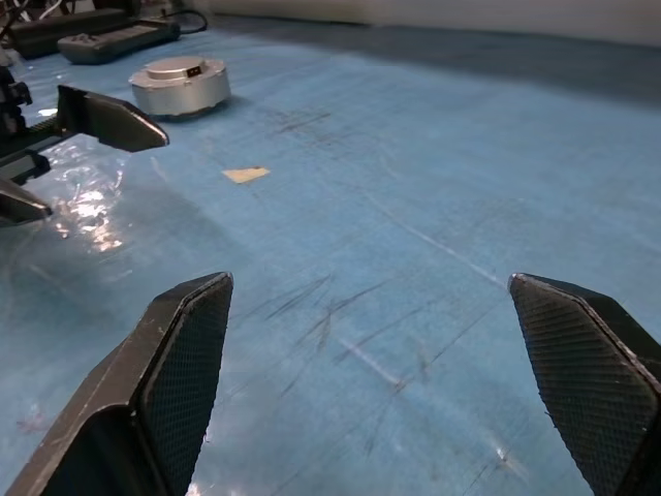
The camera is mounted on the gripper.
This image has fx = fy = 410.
* **the motor housing at (180,85) size along longest axis (inches):** 3.5
* **far object the small tan scrap at (246,174) vs the motor housing at (180,85):** motor housing
